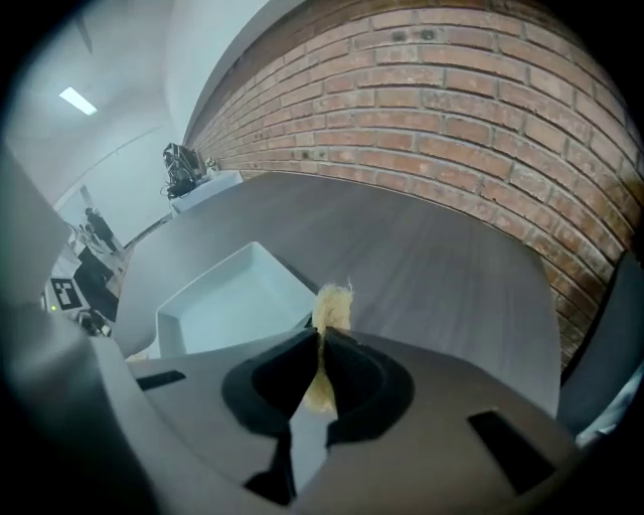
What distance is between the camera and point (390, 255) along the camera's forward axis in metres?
0.237

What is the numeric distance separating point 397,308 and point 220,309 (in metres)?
0.247

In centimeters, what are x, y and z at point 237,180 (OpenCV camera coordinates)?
(-68.2, -60.7, 108.2)

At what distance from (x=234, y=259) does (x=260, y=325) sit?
12.3 cm

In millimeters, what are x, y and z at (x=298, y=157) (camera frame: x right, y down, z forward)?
(-101, -430, 600)

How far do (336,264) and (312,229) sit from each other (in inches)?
4.24

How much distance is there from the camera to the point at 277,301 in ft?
0.653

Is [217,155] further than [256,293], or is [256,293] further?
[217,155]

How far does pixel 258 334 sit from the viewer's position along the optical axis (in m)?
0.166

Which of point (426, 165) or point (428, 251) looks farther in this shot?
point (426, 165)

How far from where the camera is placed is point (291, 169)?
26.57 inches

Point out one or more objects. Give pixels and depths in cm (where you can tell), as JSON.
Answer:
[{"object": "pan", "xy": [232, 303], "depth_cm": 20.1}, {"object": "brick wall", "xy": [473, 112]}]

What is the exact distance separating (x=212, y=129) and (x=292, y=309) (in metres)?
1.812

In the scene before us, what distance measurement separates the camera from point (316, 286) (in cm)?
21.2

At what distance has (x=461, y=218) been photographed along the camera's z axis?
293 mm

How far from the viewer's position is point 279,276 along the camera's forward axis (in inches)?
8.64

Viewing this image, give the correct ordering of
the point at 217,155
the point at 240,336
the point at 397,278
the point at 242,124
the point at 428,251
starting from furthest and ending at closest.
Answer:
the point at 217,155 > the point at 242,124 > the point at 428,251 > the point at 397,278 > the point at 240,336

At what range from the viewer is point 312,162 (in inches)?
22.37
